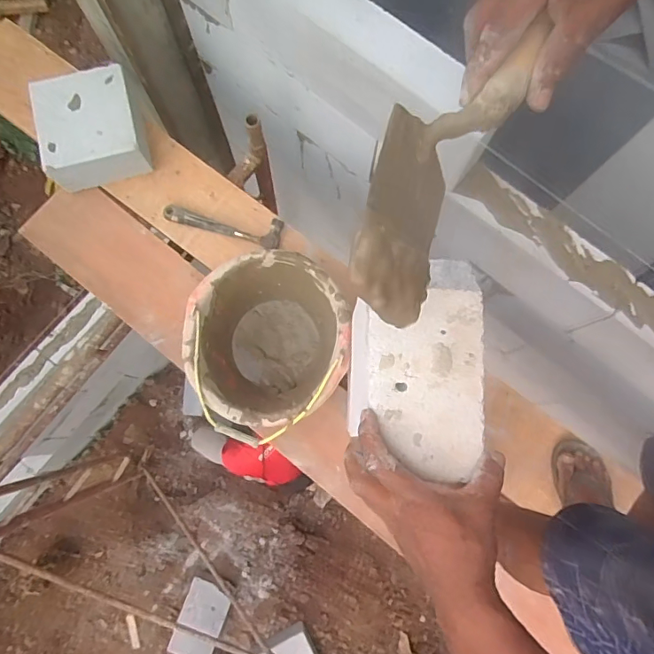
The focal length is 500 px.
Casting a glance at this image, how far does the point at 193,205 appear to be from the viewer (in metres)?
1.151

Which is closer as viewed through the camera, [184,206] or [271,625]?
[184,206]

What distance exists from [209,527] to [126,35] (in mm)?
2300

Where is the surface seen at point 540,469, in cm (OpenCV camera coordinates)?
(43.5, 29.0, 101.0)

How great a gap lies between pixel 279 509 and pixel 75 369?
1824mm

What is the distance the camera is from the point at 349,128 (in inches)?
44.75

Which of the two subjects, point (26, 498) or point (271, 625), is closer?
point (26, 498)

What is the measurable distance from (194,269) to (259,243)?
0.154 meters

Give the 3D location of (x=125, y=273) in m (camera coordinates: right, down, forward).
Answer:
(-0.445, -0.118, 1.093)

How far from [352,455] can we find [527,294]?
0.938 m

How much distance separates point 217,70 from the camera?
1.413m

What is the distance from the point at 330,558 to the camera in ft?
8.852

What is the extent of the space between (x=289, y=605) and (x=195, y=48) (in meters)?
2.564

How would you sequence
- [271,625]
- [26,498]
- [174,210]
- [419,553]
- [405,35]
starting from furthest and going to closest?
1. [271,625]
2. [26,498]
3. [174,210]
4. [405,35]
5. [419,553]

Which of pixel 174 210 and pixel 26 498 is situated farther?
pixel 26 498

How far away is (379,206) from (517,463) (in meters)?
0.866

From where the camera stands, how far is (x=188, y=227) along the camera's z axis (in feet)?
3.625

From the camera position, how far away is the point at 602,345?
116.7 centimetres

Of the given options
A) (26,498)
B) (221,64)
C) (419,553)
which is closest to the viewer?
(419,553)

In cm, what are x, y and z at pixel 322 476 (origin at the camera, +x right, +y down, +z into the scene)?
(-1.0, 30.8, 102.0)

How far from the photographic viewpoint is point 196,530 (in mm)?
2644

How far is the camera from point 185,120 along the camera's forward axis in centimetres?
158.2

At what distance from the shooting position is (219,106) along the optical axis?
1601 millimetres
